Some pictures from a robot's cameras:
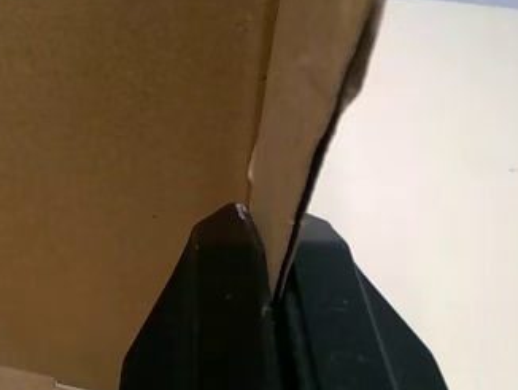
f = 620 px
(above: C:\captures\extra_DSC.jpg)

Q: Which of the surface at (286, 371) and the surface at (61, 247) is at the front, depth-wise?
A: surface at (286, 371)
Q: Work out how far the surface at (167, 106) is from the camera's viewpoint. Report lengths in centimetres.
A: 10.9
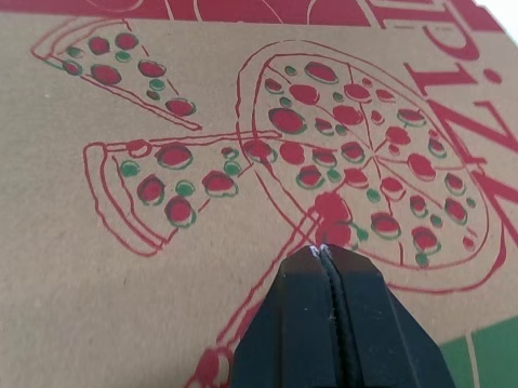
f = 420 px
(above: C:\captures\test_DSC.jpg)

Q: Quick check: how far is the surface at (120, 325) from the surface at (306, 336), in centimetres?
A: 4.3
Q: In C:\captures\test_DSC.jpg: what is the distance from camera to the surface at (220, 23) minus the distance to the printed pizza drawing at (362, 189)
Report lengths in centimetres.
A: 2.4
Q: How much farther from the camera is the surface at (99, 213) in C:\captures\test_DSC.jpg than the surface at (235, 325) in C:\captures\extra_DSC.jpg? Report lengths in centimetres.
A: 3.6
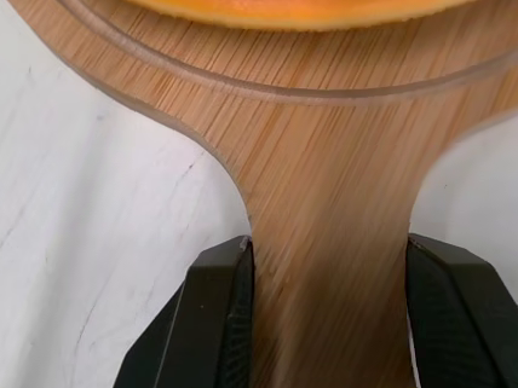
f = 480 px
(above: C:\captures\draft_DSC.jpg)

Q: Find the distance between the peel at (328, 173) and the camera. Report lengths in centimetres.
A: 9.7
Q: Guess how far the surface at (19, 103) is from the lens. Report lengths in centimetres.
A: 12.3
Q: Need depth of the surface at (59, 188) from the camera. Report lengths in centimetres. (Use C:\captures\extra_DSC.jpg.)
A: 13.5
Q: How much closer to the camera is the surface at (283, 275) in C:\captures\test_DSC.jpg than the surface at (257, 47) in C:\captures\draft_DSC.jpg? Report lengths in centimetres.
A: 2.2
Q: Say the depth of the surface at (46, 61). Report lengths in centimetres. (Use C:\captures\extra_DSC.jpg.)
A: 10.7
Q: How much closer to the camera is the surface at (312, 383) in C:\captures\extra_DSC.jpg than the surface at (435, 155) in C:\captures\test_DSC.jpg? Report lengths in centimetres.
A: 7.9
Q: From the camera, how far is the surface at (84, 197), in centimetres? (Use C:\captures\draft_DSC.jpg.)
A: 11.4
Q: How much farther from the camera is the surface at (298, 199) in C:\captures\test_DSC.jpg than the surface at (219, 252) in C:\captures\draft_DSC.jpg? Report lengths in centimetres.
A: 3.1
